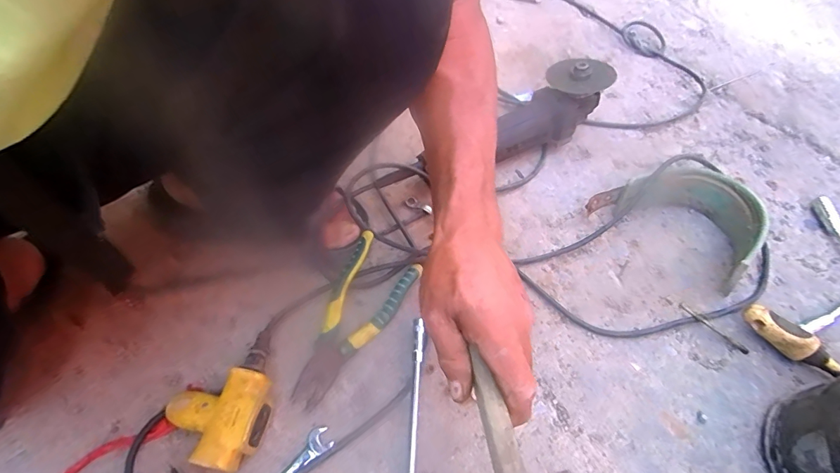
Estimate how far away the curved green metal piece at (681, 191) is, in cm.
53.2
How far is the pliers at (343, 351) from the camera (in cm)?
45.9
